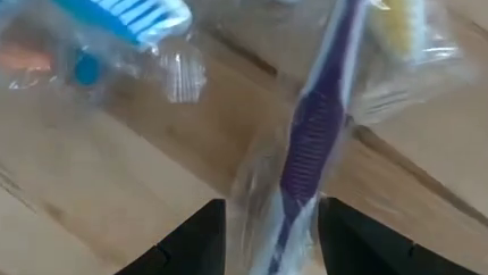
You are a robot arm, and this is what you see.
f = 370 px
1. Looking at the image, how far left or right of the fingertips is the toothbrush seen at (318, 121)? Tell me briefly.
Roughly 0.8cm to the right for the toothbrush seen at (318, 121).
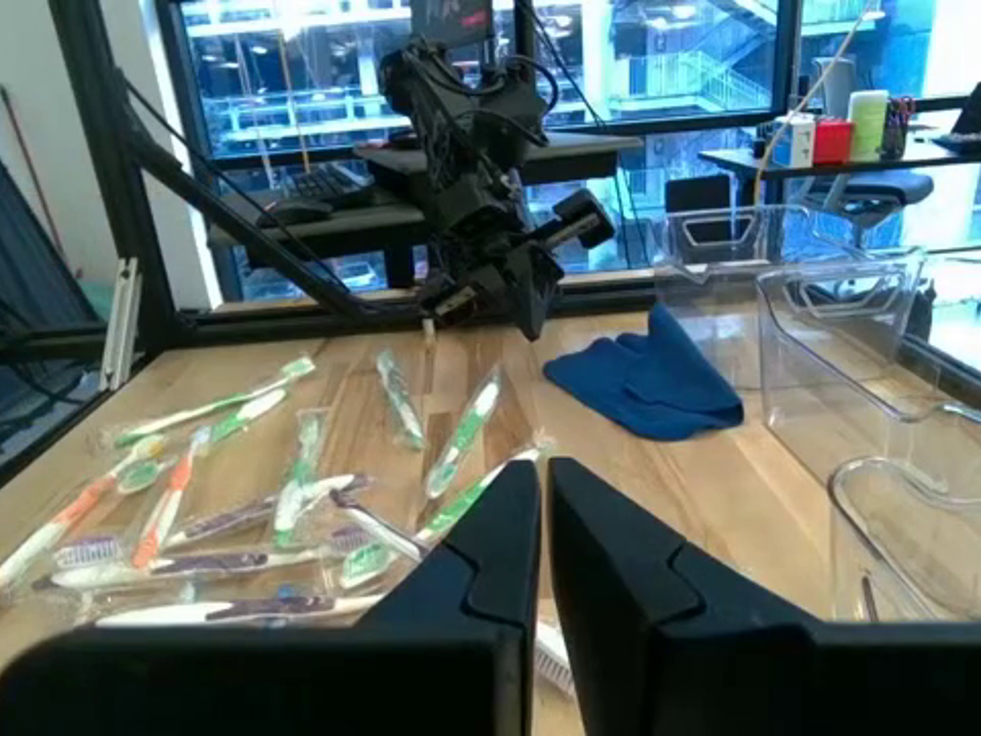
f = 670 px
2. Looking at the image, how far left or right of the fingertips is the toothbrush seen at (45, 538)? Tell me briefly.
Roughly 28.0cm to the left for the toothbrush seen at (45, 538).
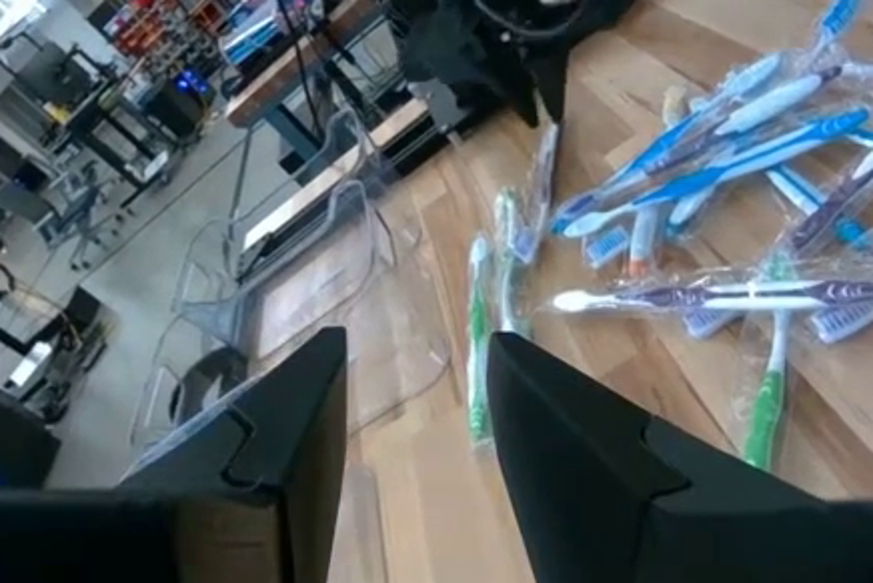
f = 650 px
3. Looking at the image, how far left or right of the fingertips is the green handle seen at (767, 409)? Reply in plain English.
Roughly 18.3cm to the right for the green handle seen at (767, 409).
